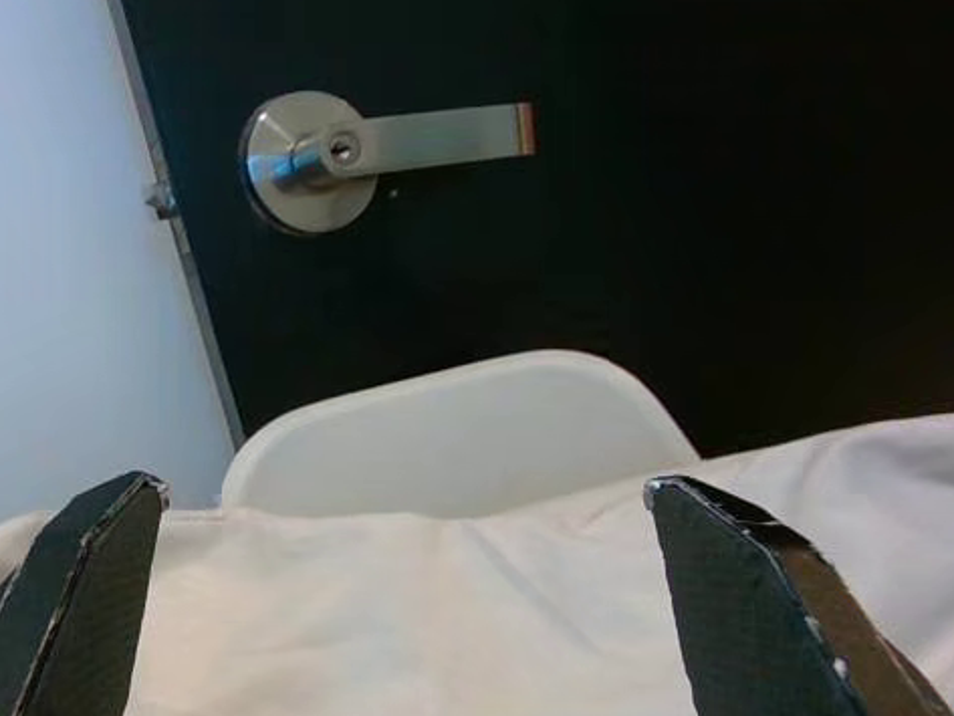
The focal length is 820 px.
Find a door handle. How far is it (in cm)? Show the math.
Pixel: (317, 156)
Edge pixels: (244, 169), (533, 140)
Size in pixels = sqrt((533 - 244)^2 + (169 - 140)^2) = 290 px
Physical size: about 14.9 cm
Depth = focal length * physical size / size in pixels = 820 * 14.9 / 290 = 42.1 cm
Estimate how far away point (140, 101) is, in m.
0.410
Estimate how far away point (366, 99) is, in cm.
41.3
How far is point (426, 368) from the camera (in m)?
0.442
